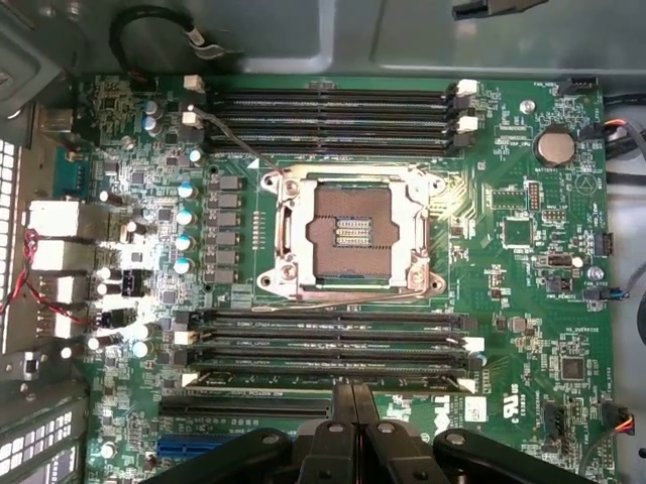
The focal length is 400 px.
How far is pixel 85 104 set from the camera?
230 millimetres

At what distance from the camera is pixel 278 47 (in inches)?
8.49

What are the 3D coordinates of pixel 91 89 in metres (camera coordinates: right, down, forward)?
(-0.137, -0.094, 0.234)

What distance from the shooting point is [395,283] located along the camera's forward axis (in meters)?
0.217

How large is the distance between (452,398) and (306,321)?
90 millimetres

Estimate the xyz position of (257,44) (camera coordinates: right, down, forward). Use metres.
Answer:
(-0.035, -0.109, 0.213)

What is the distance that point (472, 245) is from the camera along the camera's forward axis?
223 mm

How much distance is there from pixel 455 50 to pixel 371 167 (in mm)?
74

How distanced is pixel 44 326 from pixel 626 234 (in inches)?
13.04

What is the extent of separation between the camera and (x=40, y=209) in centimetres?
19.7

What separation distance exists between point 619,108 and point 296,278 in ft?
0.736

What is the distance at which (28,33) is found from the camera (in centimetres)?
16.2

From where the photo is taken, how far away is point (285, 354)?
0.216 metres

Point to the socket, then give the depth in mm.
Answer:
(350,234), 222 mm

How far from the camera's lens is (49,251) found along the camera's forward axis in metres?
0.197
